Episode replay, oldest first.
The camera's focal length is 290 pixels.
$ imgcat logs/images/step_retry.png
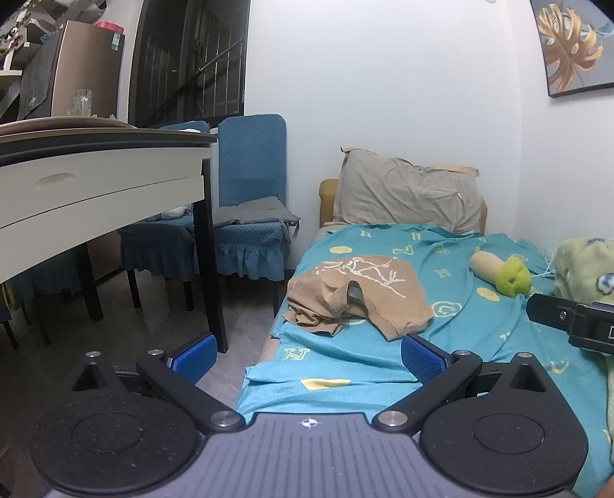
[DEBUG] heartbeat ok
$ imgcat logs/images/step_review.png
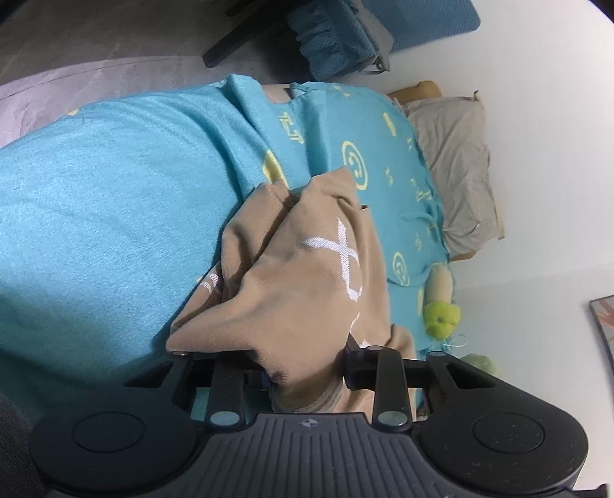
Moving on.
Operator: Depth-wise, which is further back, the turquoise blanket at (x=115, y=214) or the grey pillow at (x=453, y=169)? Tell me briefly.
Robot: Looks like the grey pillow.
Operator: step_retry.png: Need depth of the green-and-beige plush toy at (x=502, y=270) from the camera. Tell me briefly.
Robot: Roughly 24.7 inches from the viewpoint.
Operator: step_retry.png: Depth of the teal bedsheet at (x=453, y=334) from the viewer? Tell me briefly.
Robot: Looks like 18.2 inches.
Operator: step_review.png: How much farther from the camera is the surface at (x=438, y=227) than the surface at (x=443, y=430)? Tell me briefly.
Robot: About 38.2 inches further away.
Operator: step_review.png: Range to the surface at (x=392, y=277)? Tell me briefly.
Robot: Around 17.8 inches.
